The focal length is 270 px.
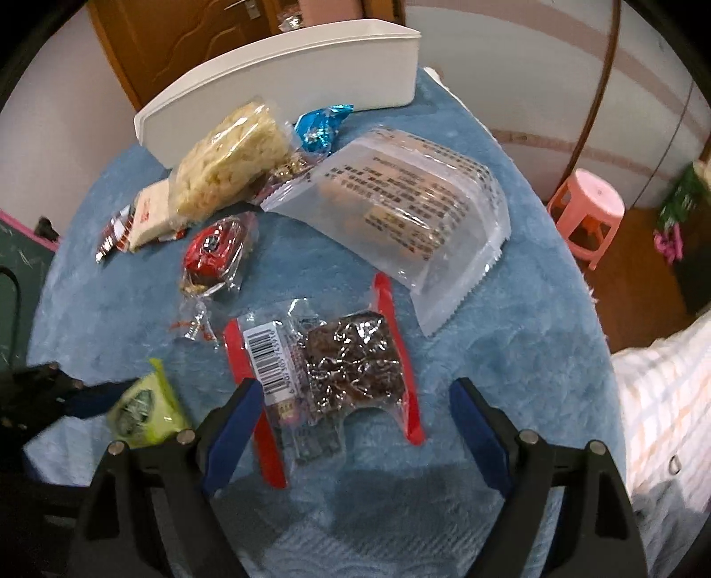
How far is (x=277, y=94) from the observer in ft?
0.609

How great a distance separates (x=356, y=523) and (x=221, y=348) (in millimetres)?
111

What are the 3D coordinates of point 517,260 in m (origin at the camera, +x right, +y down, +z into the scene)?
(0.092, -0.026, 0.133)

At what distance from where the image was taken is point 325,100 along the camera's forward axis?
201 millimetres

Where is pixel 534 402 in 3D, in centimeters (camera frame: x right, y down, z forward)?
(8.5, 4.6, 10.3)

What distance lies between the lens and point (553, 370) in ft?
0.352

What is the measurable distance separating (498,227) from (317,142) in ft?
0.472

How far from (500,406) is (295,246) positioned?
0.137 metres

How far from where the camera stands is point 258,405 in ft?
0.330

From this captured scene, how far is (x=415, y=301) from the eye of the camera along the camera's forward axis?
0.419 ft

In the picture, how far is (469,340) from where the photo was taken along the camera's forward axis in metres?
0.119

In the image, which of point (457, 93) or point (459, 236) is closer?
point (459, 236)

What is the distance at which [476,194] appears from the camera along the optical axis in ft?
0.379

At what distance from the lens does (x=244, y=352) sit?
0.421 feet

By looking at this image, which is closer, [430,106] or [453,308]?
[453,308]

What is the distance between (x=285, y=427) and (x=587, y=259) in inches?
47.27

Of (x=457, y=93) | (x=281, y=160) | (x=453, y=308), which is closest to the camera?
(x=453, y=308)
